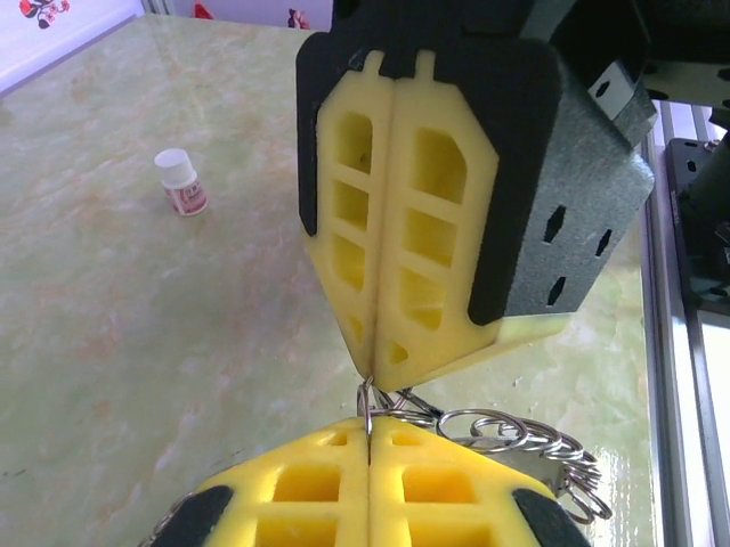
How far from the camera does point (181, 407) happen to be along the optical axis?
0.891ft

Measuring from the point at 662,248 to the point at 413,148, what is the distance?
35.0 cm

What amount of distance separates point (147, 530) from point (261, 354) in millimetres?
111

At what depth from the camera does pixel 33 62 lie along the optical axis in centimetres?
58.1

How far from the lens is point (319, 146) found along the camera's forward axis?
85 mm

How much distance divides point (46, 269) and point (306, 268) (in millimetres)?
207

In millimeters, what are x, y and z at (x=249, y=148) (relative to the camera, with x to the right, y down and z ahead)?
(-116, -124, 446)

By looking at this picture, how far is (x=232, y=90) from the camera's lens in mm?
526

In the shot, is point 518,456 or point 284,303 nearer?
point 518,456

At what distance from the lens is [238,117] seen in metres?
0.49

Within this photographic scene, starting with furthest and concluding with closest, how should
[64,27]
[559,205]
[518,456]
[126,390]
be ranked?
1. [64,27]
2. [126,390]
3. [518,456]
4. [559,205]

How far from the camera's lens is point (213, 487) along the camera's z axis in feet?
0.21

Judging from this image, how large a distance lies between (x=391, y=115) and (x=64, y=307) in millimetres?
343

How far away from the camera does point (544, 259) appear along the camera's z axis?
0.07 meters

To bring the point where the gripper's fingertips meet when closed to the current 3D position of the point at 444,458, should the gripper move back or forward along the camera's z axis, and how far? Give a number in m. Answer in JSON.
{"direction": "back", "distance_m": 0.023}

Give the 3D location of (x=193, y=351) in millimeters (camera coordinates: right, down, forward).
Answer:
(-114, 52, 297)

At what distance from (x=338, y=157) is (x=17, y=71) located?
2.272ft

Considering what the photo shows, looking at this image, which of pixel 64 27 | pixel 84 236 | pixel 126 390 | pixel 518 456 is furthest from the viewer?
pixel 64 27

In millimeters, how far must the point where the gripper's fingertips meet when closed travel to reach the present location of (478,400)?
190

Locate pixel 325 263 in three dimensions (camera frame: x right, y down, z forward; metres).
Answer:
(-0.008, -0.002, 0.094)

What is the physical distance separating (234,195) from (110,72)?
0.33m

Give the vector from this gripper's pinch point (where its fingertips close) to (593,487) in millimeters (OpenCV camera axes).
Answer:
(118, 82, 136)

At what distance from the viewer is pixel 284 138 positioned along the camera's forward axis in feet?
1.50

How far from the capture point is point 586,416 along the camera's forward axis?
0.846 ft

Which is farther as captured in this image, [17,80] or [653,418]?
[17,80]

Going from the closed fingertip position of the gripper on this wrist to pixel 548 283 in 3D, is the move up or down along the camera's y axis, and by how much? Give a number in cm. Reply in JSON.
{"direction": "up", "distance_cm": 2.8}
